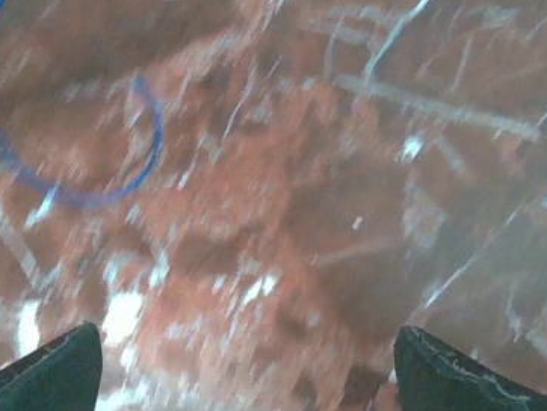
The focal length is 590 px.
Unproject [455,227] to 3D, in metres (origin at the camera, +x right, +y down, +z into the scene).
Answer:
(0.099, 0.013, 0.328)

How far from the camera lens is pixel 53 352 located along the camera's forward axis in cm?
11.6

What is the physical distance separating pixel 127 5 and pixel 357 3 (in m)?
0.12

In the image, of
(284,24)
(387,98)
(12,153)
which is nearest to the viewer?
(12,153)

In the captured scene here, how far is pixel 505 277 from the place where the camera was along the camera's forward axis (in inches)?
13.46

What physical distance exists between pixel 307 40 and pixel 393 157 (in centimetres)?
7.4

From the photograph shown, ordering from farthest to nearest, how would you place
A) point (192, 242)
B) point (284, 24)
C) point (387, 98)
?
point (387, 98)
point (284, 24)
point (192, 242)

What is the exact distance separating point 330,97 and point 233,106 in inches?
2.03

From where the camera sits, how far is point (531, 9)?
35.5 centimetres

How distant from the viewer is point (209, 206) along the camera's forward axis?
0.27m

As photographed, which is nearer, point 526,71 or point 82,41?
point 82,41

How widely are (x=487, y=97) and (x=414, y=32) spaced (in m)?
0.06

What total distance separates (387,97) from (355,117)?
0.073 feet

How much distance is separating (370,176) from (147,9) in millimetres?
133

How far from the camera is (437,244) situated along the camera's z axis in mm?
322

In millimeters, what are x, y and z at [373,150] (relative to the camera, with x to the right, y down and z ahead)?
(51, -27, 307)

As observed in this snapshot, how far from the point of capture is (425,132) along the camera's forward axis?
32.1 cm

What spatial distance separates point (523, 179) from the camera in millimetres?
349

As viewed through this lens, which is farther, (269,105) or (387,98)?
(387,98)

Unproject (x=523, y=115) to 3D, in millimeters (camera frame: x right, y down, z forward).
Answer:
(143, -51, 350)

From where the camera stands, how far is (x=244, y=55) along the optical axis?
0.917 ft

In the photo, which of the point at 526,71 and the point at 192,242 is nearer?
the point at 192,242

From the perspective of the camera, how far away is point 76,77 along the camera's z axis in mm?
248
